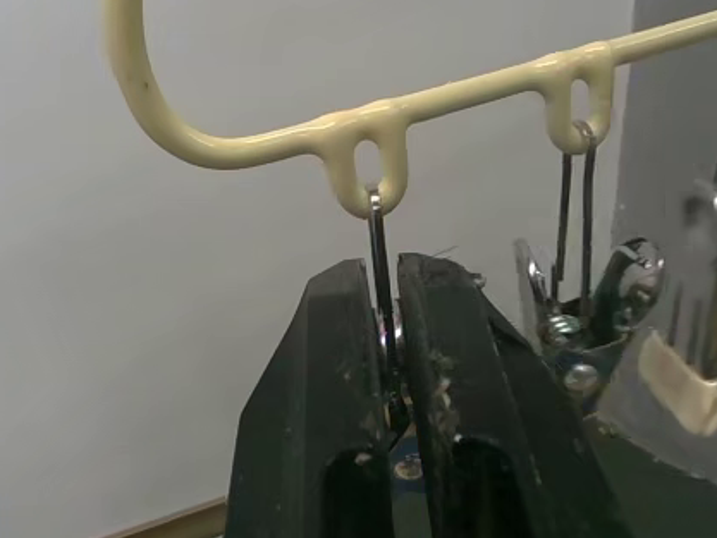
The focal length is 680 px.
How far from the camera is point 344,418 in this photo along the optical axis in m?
0.07

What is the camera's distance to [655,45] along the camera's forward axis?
139 millimetres

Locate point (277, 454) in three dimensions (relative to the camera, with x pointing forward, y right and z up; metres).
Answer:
(0.067, -0.008, -0.018)

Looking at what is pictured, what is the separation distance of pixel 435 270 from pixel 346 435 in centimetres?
3.4

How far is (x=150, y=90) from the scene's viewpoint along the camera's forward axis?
4.16 inches

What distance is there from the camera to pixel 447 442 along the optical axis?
0.07 m

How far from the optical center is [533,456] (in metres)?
0.07

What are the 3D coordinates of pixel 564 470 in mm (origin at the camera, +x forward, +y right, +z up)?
(65, 20, -19)

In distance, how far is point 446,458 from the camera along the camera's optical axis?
0.07m

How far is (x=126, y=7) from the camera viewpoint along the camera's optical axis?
100mm

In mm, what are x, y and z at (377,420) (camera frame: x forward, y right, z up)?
(69, 2, -15)

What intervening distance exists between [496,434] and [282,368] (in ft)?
0.08

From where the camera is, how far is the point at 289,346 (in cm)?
8.0

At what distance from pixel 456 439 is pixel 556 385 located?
0.01 meters

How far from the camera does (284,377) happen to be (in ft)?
0.25

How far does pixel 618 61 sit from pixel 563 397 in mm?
88

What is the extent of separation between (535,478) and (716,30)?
0.413 ft
